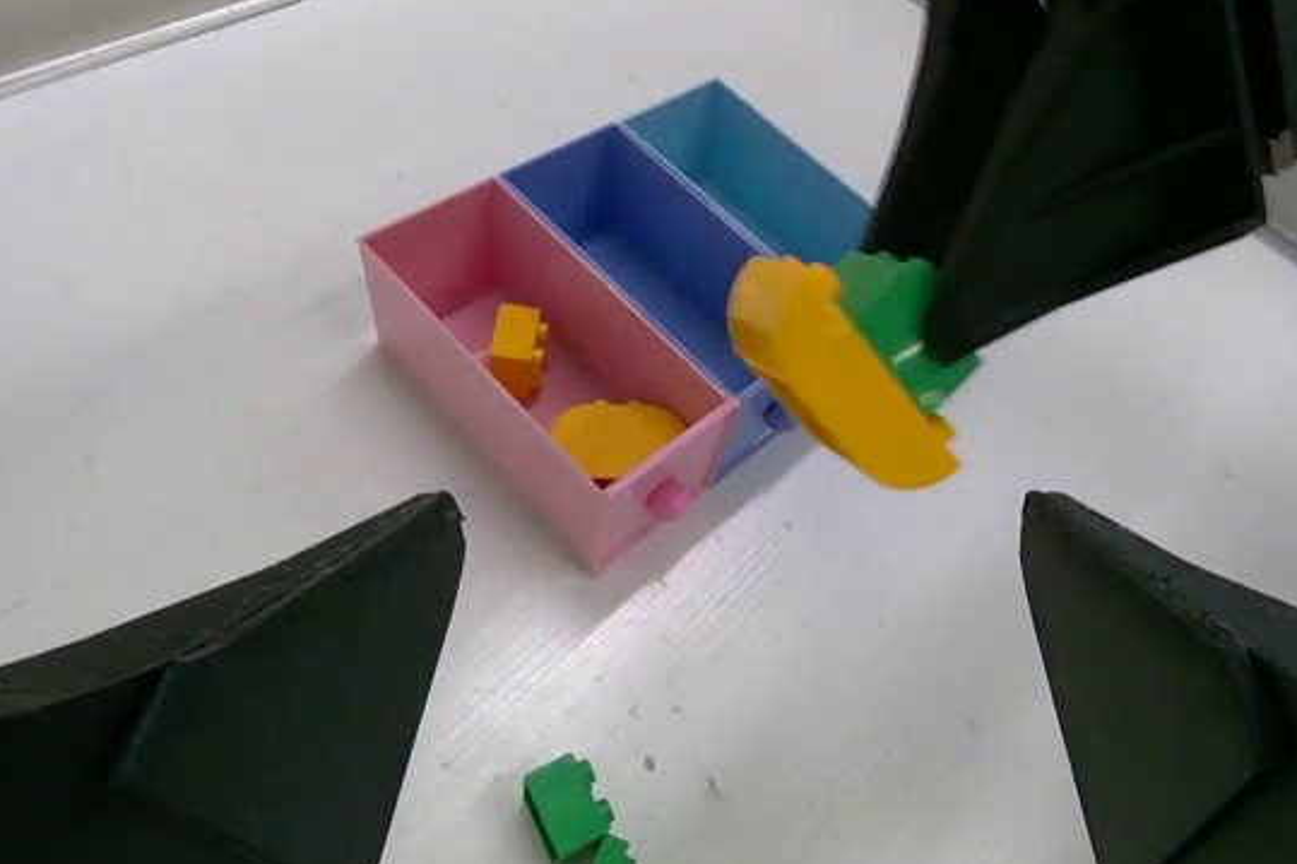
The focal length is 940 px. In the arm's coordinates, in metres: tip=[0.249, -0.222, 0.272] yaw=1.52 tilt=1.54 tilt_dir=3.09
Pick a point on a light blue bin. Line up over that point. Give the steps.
Light blue bin: pixel (754, 145)
Going straight down, the gripper lands at: (619, 848)
Gap right in the picture ≈ 0.038 m
Gap up in the picture ≈ 0.360 m
Picture right, in the arm's axes = (cos(yaw), sin(yaw)) = (cos(1.52), sin(1.52)) = (0.051, 0.999)
Picture up, in the arm's axes = (-sin(yaw), cos(yaw)) = (-0.999, 0.051)
Move = gap right × picture right + gap up × picture up = 0.038 × (0.051, 0.999) + 0.360 × (-0.999, 0.051) = (-0.358, 0.056) m
New position = tip + move = (0.249, -0.222) + (-0.358, 0.056) = (-0.109, -0.166) m
Distance to move = √((-0.358)² + 0.056²) = 0.362 m
Lined up before moving (within 0.02 m)? 0.362 ≥ 0.02, so no
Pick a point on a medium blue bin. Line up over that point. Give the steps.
Medium blue bin: pixel (617, 229)
Going straight down, the gripper lands at: (619, 848)
Gap right in the picture ≈ -0.031 m
Gap up in the picture ≈ 0.324 m
Picture right, in the arm's axes = (cos(yaw), sin(yaw)) = (cos(1.52), sin(1.52)) = (0.051, 0.999)
Picture up, in the arm's axes = (-sin(yaw), cos(yaw)) = (-0.999, 0.051)
Move = gap right × picture right + gap up × picture up = -0.031 × (0.051, 0.999) + 0.324 × (-0.999, 0.051) = (-0.325, -0.014) m
New position = tip + move = (0.249, -0.222) + (-0.325, -0.014) = (-0.076, -0.236) m
Distance to move = √((-0.325)² + (-0.014)²) = 0.325 m
Lined up before moving (within 0.02 m)? 0.325 ≥ 0.02, so no
